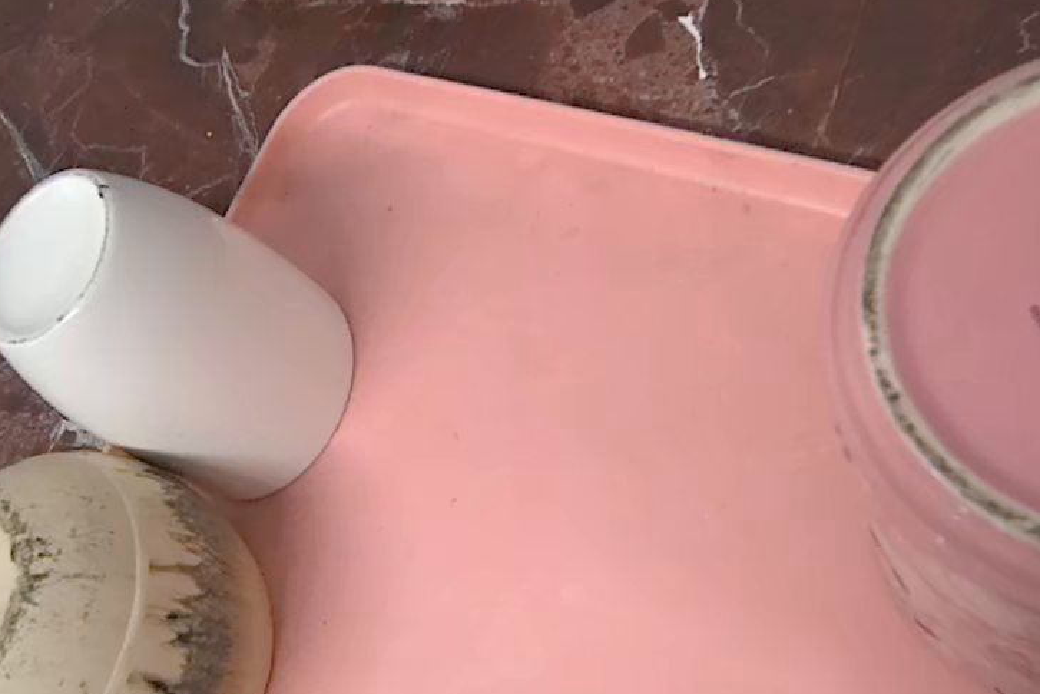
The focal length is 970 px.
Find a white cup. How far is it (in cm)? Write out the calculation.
Location: (168, 331)
Edges: (106, 440), (225, 219)
Size in the image = √((225 − 106)² + (440 − 219)²) = 251 px
Real size ≈ 7.2 cm
Depth = focal length × real size ÷ size in the image = 970 × 7.2 ÷ 251 = 27.8 cm
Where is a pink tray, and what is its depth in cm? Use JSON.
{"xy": [606, 684], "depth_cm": 26.4}
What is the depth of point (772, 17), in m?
0.314
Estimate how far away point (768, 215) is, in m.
0.289
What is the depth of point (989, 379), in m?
0.139
